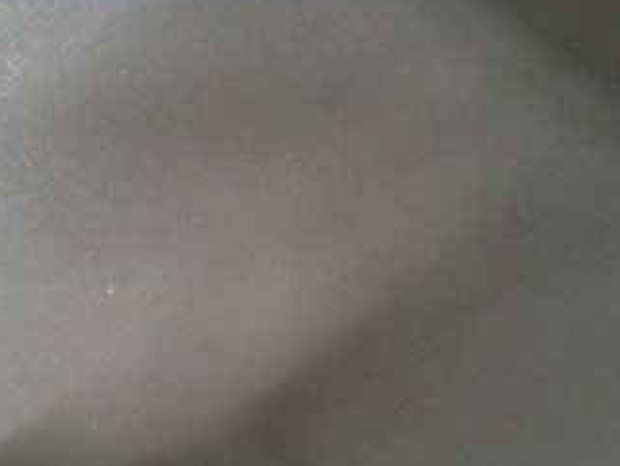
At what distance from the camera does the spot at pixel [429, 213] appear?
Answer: approx. 5.6 inches
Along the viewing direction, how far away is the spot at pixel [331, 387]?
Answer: approx. 5.7 inches
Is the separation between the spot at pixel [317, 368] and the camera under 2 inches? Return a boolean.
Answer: false
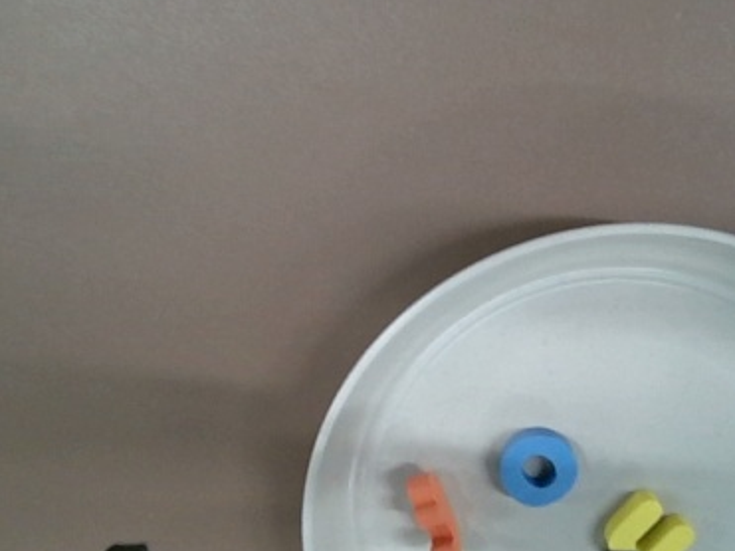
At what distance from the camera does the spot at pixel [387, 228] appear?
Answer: approx. 9.6 inches
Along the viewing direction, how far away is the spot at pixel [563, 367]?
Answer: approx. 9.5 inches
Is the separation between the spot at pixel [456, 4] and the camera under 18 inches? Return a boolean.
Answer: true
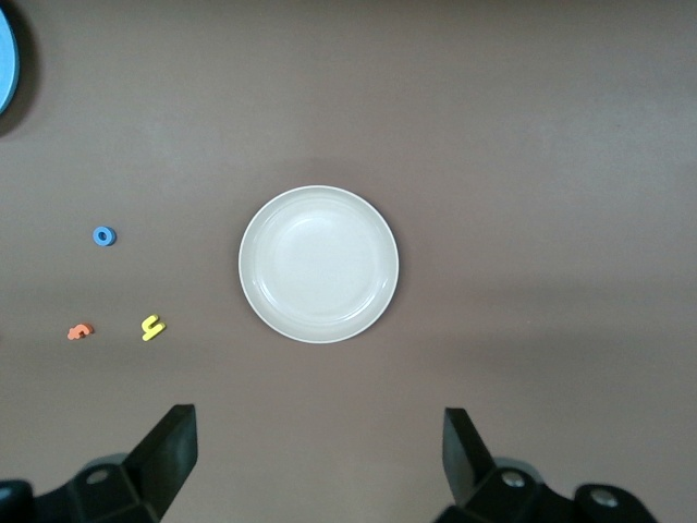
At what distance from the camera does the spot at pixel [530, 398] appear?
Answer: approx. 22.2 inches
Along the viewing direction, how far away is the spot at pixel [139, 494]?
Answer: approx. 4.4 inches
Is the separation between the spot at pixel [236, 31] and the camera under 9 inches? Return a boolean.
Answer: false
